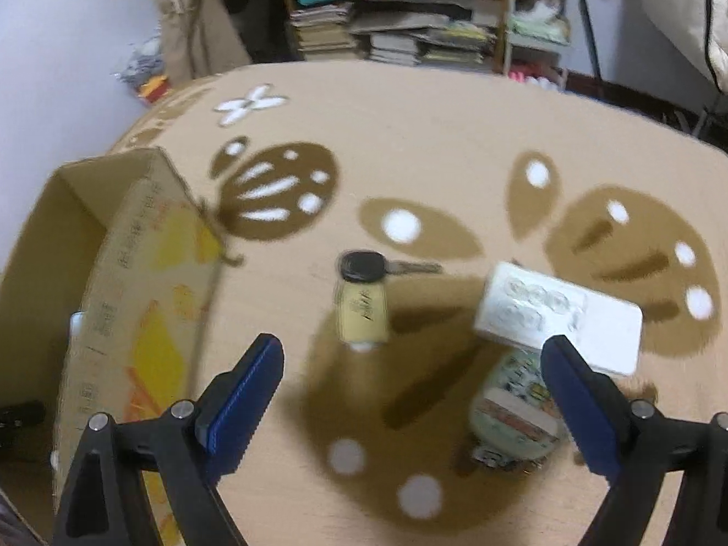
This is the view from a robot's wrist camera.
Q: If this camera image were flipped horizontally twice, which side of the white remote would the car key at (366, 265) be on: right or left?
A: left
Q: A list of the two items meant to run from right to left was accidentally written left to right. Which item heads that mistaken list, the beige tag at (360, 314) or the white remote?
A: the beige tag
